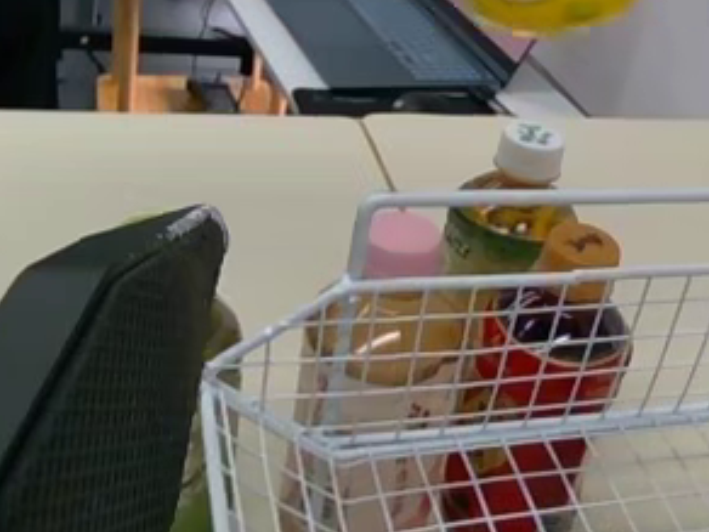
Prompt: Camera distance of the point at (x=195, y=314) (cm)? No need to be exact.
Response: 10 centimetres

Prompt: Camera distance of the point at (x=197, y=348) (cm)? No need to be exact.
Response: 10 centimetres

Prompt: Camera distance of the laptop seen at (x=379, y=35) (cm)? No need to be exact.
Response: 113 centimetres

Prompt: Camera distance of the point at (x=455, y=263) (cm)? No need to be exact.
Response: 42 centimetres

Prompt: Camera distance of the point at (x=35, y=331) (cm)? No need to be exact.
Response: 7 centimetres

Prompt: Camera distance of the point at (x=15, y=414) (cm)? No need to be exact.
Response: 7 centimetres

